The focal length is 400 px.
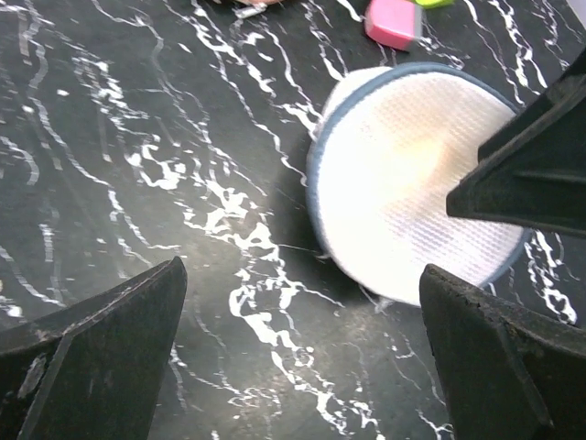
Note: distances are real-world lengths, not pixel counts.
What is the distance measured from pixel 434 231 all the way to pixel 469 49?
258 millimetres

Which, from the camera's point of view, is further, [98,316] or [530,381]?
[98,316]

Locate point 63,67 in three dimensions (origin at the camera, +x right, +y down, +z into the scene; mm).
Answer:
(-175, -117, 307)

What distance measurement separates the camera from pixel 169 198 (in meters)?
0.305

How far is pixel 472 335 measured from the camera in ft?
0.325

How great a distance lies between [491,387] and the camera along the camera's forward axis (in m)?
0.089

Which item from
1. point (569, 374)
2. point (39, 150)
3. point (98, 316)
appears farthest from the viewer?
point (39, 150)

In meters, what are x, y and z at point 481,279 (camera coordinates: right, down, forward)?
(0.130, 0.041, 0.268)

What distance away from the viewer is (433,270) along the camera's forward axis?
13.4 centimetres

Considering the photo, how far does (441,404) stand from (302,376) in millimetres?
123

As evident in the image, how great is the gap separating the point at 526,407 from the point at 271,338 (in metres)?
0.241

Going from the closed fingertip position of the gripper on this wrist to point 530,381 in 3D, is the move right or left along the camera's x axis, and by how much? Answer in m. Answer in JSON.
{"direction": "right", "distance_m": 0.042}

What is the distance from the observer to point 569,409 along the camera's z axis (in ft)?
0.202

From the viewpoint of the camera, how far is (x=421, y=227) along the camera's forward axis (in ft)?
0.878

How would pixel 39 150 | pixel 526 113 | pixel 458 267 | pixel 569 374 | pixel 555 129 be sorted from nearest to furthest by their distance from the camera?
1. pixel 569 374
2. pixel 555 129
3. pixel 526 113
4. pixel 458 267
5. pixel 39 150

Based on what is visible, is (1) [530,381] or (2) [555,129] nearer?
(1) [530,381]

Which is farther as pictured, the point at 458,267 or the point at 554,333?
the point at 458,267

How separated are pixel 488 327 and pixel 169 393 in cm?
24.6

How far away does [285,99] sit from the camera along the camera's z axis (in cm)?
34.8

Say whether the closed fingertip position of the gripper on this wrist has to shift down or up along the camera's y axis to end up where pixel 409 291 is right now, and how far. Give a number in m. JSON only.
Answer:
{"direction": "down", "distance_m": 0.027}

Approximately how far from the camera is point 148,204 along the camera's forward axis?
0.300 metres

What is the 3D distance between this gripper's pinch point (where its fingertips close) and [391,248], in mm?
128

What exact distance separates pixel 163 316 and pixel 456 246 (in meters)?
0.209

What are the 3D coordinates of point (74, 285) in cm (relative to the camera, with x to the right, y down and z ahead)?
(-15.1, 4.5, 27.6)

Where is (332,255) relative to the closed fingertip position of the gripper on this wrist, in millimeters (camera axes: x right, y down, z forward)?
(23, 3, 108)

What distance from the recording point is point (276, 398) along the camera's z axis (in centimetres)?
29.2

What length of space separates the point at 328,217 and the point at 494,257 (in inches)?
4.81
